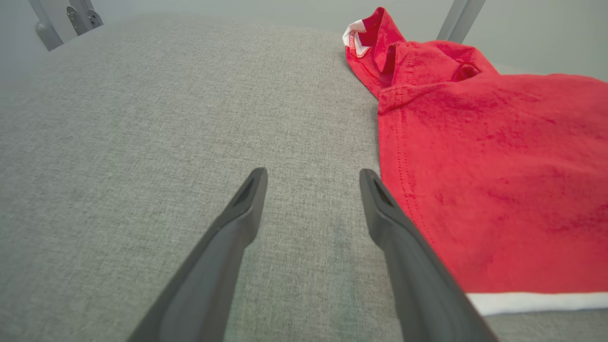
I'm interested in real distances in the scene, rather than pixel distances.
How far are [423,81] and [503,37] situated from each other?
0.630 meters

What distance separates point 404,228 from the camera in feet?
0.236

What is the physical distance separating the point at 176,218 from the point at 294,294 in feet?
0.242

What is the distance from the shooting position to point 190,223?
4.85 inches

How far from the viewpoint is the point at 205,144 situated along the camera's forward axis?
0.515 feet

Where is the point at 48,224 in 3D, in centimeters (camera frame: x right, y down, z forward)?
(-13.5, 3.3, 11.5)

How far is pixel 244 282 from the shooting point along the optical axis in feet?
0.359

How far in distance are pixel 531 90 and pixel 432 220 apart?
0.121 meters

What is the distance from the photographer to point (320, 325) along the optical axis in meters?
0.103

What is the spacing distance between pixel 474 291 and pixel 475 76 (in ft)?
0.499

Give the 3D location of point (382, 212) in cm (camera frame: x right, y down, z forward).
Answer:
(2.7, 1.7, 7.9)

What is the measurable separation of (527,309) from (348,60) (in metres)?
0.234

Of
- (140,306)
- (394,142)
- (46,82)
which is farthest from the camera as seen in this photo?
(46,82)

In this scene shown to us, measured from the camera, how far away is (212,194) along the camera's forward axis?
0.441 feet

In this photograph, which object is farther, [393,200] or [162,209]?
[162,209]

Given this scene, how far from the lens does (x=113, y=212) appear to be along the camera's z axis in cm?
12.3

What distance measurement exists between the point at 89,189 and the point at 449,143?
0.742 ft

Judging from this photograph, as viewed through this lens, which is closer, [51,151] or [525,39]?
[51,151]

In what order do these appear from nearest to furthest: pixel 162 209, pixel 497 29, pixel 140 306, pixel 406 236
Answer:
1. pixel 406 236
2. pixel 140 306
3. pixel 162 209
4. pixel 497 29

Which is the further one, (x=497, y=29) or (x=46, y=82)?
(x=497, y=29)

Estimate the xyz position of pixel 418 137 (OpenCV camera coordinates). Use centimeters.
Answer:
(8.0, -1.7, 16.2)

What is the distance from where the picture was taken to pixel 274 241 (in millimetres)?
122

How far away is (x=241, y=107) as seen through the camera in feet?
0.606
